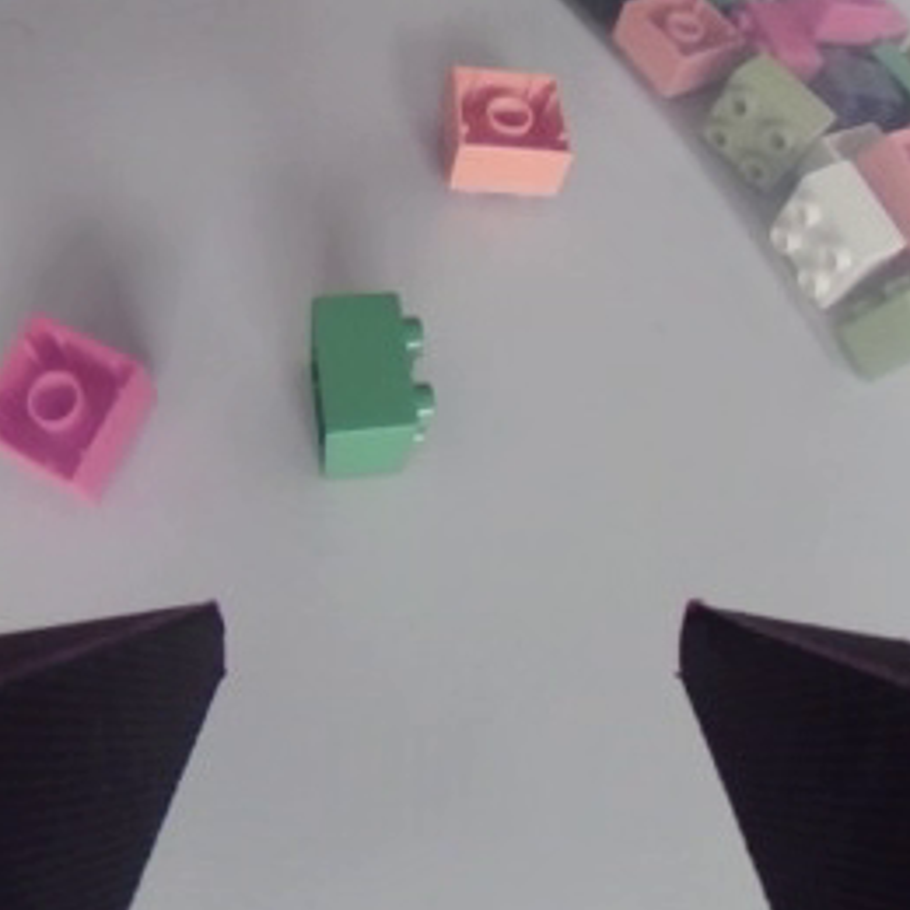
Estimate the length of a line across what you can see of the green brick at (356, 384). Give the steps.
Actual size ≈ 2.1 cm
Edge pixels: (314, 388), (419, 380)
Apparent size = √((419 - 314)² + (388 - 380)²) = 105 px
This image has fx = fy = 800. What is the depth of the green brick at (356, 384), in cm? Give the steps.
Depth = focal length × actual size / apparent size = 800 × 2.1 / 105 = 16.0 cm
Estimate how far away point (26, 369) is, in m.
0.162
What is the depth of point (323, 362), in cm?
16.1
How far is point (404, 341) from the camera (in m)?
0.166
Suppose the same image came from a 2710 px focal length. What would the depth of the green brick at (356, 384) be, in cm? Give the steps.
Depth = focal length × actual size / apparent size = 2710 × 2.1 / 105 = 54.2 cm
